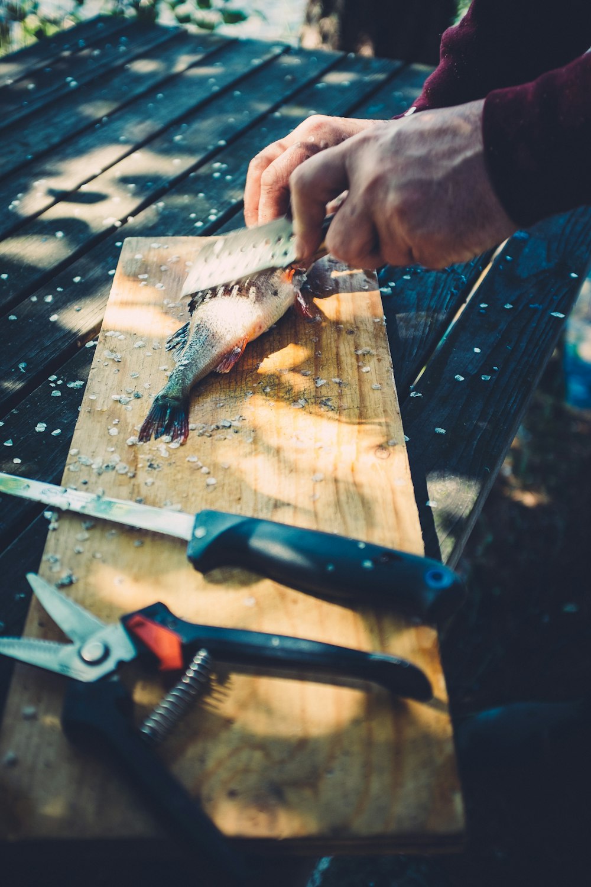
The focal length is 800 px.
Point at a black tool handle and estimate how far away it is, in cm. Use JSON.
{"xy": [274, 653], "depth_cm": 31.2}
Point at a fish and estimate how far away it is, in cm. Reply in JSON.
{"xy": [220, 340], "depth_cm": 45.6}
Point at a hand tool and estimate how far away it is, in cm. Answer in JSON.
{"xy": [246, 255], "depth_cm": 44.5}
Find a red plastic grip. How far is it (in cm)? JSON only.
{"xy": [158, 641], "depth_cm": 31.8}
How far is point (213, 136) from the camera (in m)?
0.68
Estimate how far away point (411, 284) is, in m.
0.54
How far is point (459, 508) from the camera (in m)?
0.40
